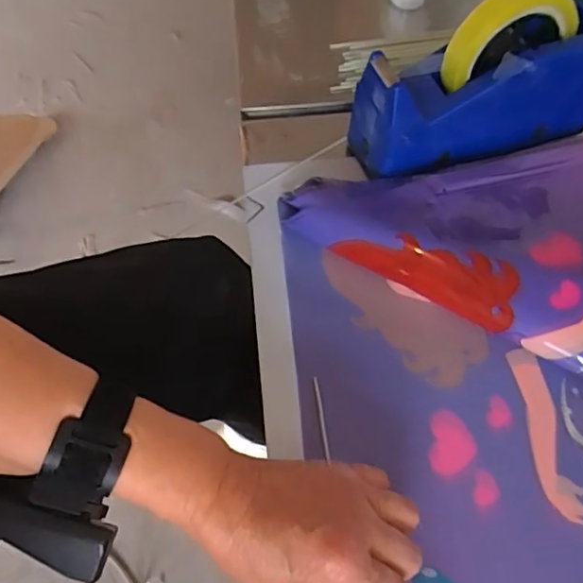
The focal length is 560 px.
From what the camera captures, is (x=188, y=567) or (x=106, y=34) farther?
(x=106, y=34)

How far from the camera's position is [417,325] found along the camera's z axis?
417mm

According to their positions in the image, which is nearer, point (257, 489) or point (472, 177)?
point (257, 489)

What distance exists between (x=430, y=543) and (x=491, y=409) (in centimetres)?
9.8

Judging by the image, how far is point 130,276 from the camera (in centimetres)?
40.0

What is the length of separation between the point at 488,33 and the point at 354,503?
339mm

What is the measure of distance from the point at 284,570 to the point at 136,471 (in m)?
0.089

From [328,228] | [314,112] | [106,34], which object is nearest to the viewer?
[328,228]

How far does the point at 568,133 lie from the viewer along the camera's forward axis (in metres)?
0.498

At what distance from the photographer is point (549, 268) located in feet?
1.280

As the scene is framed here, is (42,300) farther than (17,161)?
No

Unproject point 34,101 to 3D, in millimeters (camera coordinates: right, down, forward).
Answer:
(-558, -412, 1243)

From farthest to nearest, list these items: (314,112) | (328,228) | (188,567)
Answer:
(188,567) > (314,112) > (328,228)

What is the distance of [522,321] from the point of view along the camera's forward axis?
38.6 cm

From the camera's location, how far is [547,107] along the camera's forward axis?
0.449m

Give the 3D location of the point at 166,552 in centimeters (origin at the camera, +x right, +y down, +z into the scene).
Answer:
(-17.9, 37.4, 79.8)

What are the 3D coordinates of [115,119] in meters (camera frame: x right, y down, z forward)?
(-0.366, -0.357, 1.188)

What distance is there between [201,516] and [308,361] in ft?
0.470

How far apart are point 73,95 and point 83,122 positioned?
0.088 metres

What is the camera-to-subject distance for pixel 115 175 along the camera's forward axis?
43.36 inches

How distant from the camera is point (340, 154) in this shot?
0.515 meters

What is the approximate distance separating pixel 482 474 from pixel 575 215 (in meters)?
0.207

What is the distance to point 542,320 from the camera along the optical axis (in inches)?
15.06
